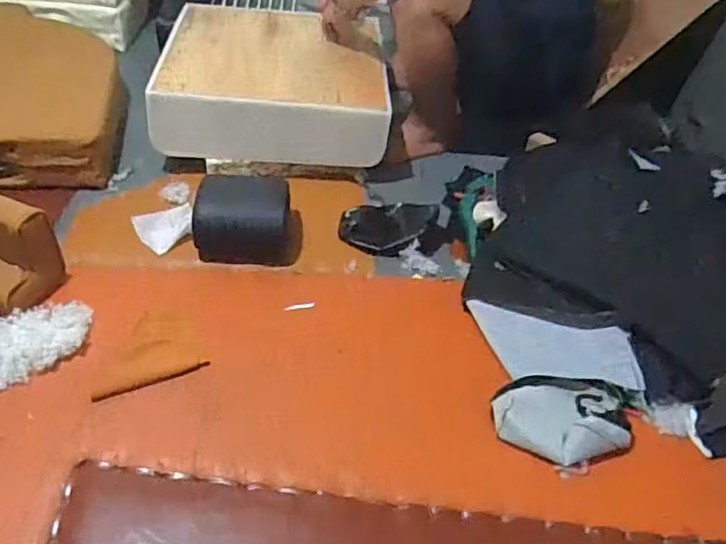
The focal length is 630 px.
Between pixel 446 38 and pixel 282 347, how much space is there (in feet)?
2.558

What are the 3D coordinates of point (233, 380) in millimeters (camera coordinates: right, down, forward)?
(-215, 180, 1015)

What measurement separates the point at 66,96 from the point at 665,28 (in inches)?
64.97

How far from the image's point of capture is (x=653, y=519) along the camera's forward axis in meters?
0.927

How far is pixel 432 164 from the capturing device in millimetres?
1528

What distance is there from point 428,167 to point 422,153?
7.1cm

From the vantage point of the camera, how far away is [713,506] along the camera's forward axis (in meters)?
0.951

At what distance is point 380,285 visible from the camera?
1238 mm

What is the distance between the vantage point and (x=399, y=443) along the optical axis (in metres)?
0.978

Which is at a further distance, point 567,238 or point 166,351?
point 567,238

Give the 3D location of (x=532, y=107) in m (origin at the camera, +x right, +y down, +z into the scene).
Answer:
(0.388, -0.380, 1.553)

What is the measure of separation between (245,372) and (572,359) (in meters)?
0.536

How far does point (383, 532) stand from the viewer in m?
0.856

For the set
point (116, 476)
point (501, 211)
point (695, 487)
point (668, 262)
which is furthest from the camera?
point (501, 211)

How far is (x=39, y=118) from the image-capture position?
6.197 feet

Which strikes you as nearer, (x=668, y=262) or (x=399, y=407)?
(x=399, y=407)

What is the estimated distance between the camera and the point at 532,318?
3.554 feet

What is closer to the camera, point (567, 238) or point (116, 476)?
point (116, 476)

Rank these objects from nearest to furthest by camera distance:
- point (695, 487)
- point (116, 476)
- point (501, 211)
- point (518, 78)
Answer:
point (116, 476)
point (695, 487)
point (501, 211)
point (518, 78)

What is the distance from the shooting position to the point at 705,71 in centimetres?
155.3

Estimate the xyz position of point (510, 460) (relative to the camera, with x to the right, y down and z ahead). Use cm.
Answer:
(21.7, 28.3, 95.7)

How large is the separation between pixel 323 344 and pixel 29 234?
0.549m

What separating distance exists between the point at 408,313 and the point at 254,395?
0.337 m
